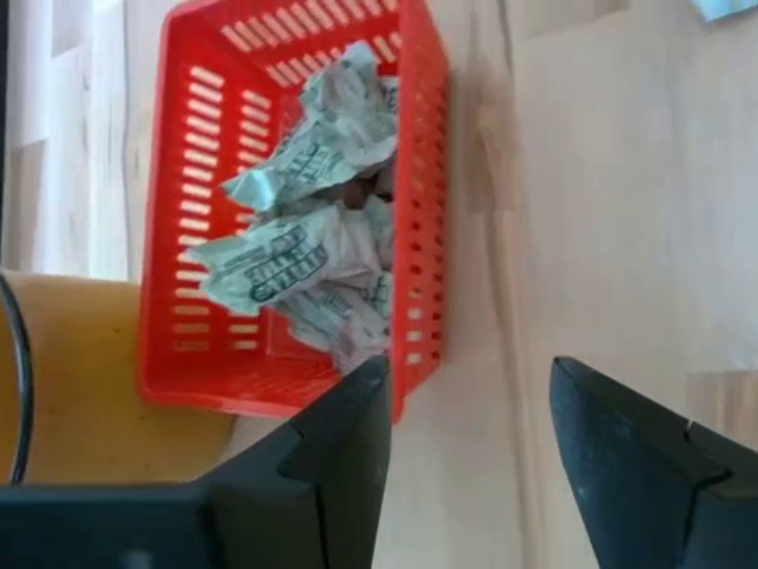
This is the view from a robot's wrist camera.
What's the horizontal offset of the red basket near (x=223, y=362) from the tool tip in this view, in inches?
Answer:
3.7 in left
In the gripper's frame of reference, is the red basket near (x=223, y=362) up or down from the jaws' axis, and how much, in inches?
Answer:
1.8 in down
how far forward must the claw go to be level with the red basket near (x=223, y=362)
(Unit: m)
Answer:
about 0.091 m
